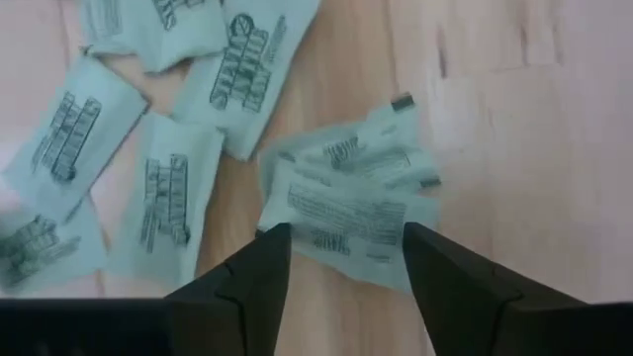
Could you estimate how far the surface at (x=227, y=271) is from the camera? No need to be exact. Use a full sentence.
The depth of the surface at (x=227, y=271) is 7 centimeters.

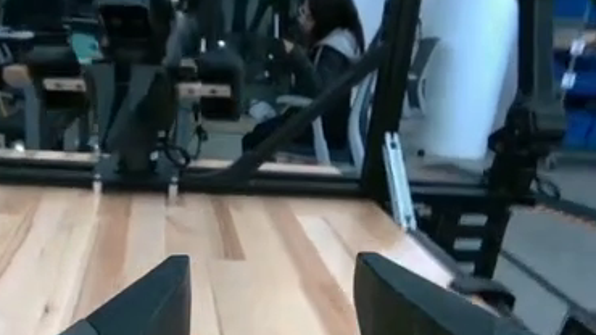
Could you estimate how far the surface at (x=65, y=234) is from the camera? No need to be exact. Use a full sentence.
The depth of the surface at (x=65, y=234) is 58 centimeters.

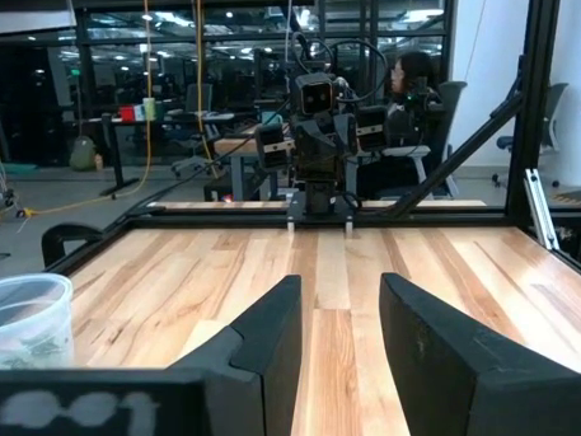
Could you estimate how far the surface at (x=118, y=41) is from the camera? No need to be exact. Use a full sentence.
The depth of the surface at (x=118, y=41) is 426 centimeters.

